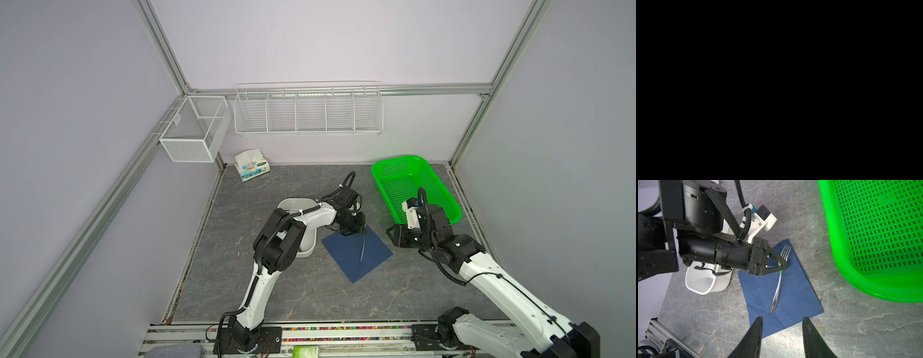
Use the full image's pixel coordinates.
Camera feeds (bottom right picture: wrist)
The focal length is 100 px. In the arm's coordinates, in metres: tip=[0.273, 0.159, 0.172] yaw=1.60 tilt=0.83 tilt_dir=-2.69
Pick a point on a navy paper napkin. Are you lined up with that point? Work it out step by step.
Navy paper napkin: pixel (793, 292)
Going straight down, the gripper lands at: (808, 305)
Error right in the image: about -0.034 m
Error up in the image: about 0.029 m
Image right, in the arm's axes = (cos(yaw), sin(yaw)) = (cos(1.60), sin(1.60)) = (-0.029, 1.000)
Image up, in the arm's axes = (-sin(yaw), cos(yaw)) = (-1.000, -0.029)
Move = error right * image right + error up * image up = -0.034 * (-0.029, 1.000) + 0.029 * (-1.000, -0.029) = (-0.028, -0.035) m
New position = tip + move = (0.273, 0.159) + (-0.028, -0.035) = (0.245, 0.124) m
Length of the move = sqrt((-0.028)^2 + (-0.035)^2) = 0.045 m
Lined up (within 0.02 m)? 0.045 >= 0.02, so no
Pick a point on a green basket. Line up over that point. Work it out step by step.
Green basket: pixel (838, 241)
Going straight down, the gripper lands at: (808, 305)
Error right in the image: about 0.067 m
Error up in the image: about 0.094 m
Image right, in the arm's axes = (cos(yaw), sin(yaw)) = (cos(1.60), sin(1.60)) = (-0.029, 1.000)
Image up, in the arm's axes = (-sin(yaw), cos(yaw)) = (-1.000, -0.029)
Move = error right * image right + error up * image up = 0.067 * (-0.029, 1.000) + 0.094 * (-1.000, -0.029) = (-0.096, 0.064) m
New position = tip + move = (0.273, 0.159) + (-0.096, 0.064) = (0.177, 0.223) m
Length of the move = sqrt((-0.096)^2 + 0.064^2) = 0.115 m
Lined up already (within 0.02 m)? 0.115 >= 0.02, so no
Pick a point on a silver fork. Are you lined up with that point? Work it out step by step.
Silver fork: pixel (777, 288)
Going straight down, the gripper lands at: (808, 305)
Error right in the image: about -0.078 m
Error up in the image: about 0.041 m
Image right, in the arm's axes = (cos(yaw), sin(yaw)) = (cos(1.60), sin(1.60)) = (-0.029, 1.000)
Image up, in the arm's axes = (-sin(yaw), cos(yaw)) = (-1.000, -0.029)
Move = error right * image right + error up * image up = -0.078 * (-0.029, 1.000) + 0.041 * (-1.000, -0.029) = (-0.039, -0.079) m
New position = tip + move = (0.273, 0.159) + (-0.039, -0.079) = (0.234, 0.080) m
Length of the move = sqrt((-0.039)^2 + (-0.079)^2) = 0.088 m
Lined up (within 0.02 m)? 0.088 >= 0.02, so no
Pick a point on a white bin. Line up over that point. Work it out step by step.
White bin: pixel (700, 288)
Going straight down, the gripper lands at: (808, 305)
Error right in the image: about -0.364 m
Error up in the image: about 0.047 m
Image right, in the arm's axes = (cos(yaw), sin(yaw)) = (cos(1.60), sin(1.60)) = (-0.029, 1.000)
Image up, in the arm's axes = (-sin(yaw), cos(yaw)) = (-1.000, -0.029)
Move = error right * image right + error up * image up = -0.364 * (-0.029, 1.000) + 0.047 * (-1.000, -0.029) = (-0.036, -0.365) m
New position = tip + move = (0.273, 0.159) + (-0.036, -0.365) = (0.237, -0.206) m
Length of the move = sqrt((-0.036)^2 + (-0.365)^2) = 0.367 m
Lined up already (within 0.02 m)? 0.367 >= 0.02, so no
